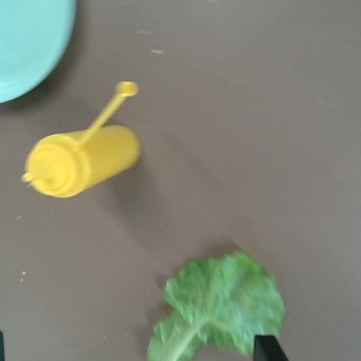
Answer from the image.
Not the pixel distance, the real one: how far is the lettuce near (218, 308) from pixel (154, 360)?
Approximately 9.0 centimetres.

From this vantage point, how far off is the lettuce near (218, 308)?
Approximately 43.2 centimetres.

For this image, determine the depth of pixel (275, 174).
Approximately 42.1 centimetres.

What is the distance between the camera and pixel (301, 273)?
Approximately 43.4 centimetres.

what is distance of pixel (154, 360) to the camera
Approximately 44.3 centimetres.

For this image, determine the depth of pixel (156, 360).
Approximately 44.2 centimetres.

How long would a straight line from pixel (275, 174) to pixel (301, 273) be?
Approximately 10.5 centimetres.

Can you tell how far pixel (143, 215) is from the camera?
Approximately 45.3 centimetres.

